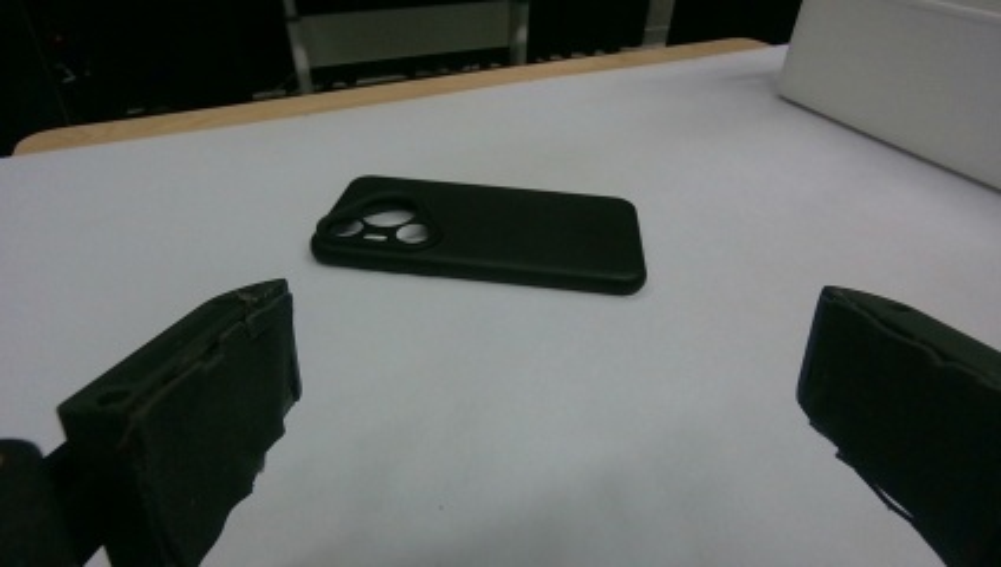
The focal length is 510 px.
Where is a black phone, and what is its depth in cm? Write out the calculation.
Position in the image: (485, 235)
Edge pixels: (326, 216), (641, 248)
Apparent size = sqrt((641 - 326)**2 + (248 - 216)**2) = 317 px
Actual size ~ 16.0 cm
Distance from the camera = focal length * actual size / apparent size = 510 * 16.0 / 317 = 25.7 cm
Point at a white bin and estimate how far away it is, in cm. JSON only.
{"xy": [898, 81], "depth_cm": 36.4}
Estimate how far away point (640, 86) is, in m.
0.466
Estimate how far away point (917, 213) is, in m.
0.311
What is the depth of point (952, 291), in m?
0.255
